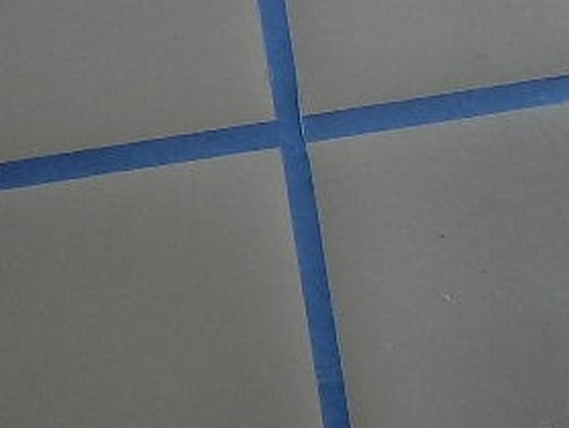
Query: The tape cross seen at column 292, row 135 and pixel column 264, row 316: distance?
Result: 68 millimetres
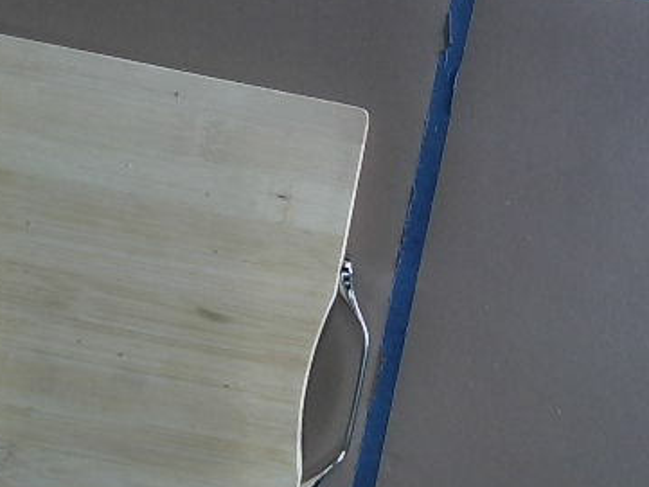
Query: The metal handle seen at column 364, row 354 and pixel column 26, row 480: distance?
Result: 156 millimetres
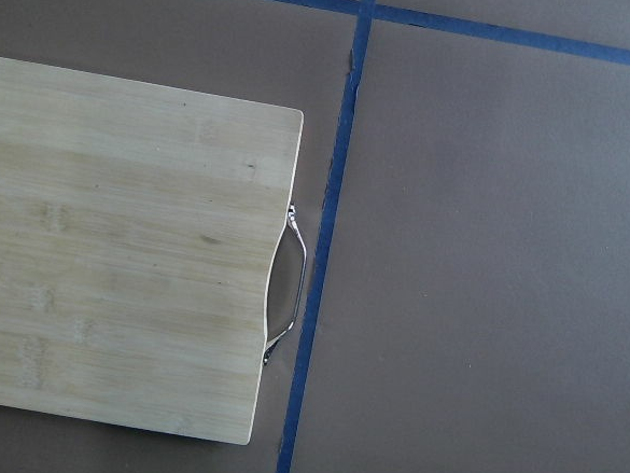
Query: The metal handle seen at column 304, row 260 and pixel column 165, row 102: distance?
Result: 147 millimetres
